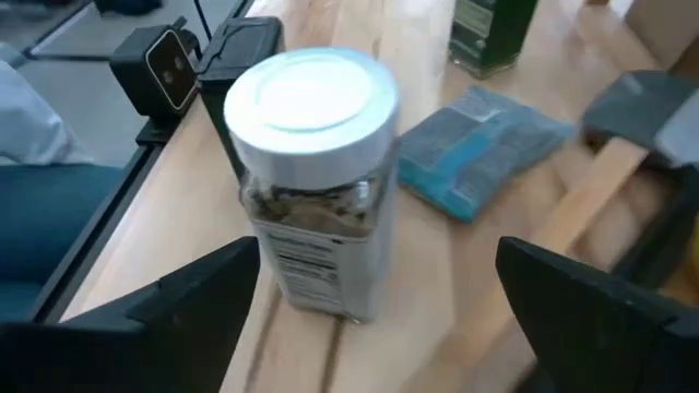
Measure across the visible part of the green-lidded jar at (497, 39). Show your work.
Actual size ≈ 5.2 cm
Edges: (450, 39), (523, 39)
Apparent size = 523 - 450 = 73 px
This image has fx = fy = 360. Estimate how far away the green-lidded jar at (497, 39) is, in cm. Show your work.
Distance = focal length · actual size / apparent size = 360 · 5.2 / 73 = 25.6 cm
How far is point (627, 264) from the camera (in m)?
0.154
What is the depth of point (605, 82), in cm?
25.8
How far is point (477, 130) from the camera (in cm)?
20.3
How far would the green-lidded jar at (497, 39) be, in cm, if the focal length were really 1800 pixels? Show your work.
Distance = focal length · actual size / apparent size = 1800 · 5.2 / 73 = 128.2 cm
